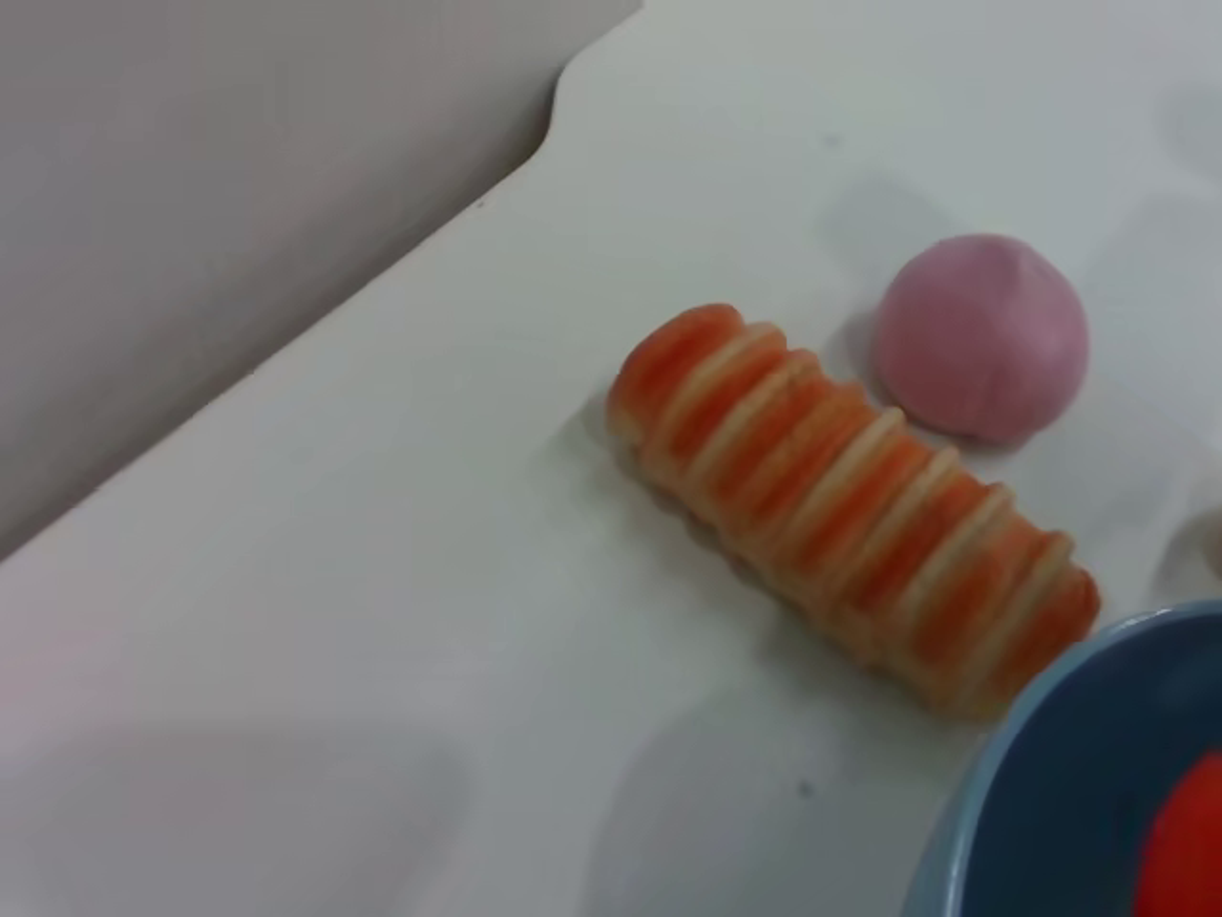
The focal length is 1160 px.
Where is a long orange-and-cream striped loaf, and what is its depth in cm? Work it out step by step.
Pixel: (848, 507)
Opposite edges: (781, 597), (909, 426)
Size in pixels = √((909 - 781)² + (597 - 426)²) = 214 px
True size ≈ 6.0 cm
Distance = focal length × true size / size in pixels = 1160 × 6.0 / 214 = 32.5 cm
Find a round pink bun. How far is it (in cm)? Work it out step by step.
Pixel: (984, 335)
Opposite edges: (896, 276), (1068, 405)
Size in pixels = √((1068 - 896)² + (405 - 276)²) = 215 px
True size ≈ 6.4 cm
Distance = focal length × true size / size in pixels = 1160 × 6.4 / 215 = 34.5 cm
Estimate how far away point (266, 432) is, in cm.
34.0
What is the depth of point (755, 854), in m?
0.29
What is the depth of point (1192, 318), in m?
0.41
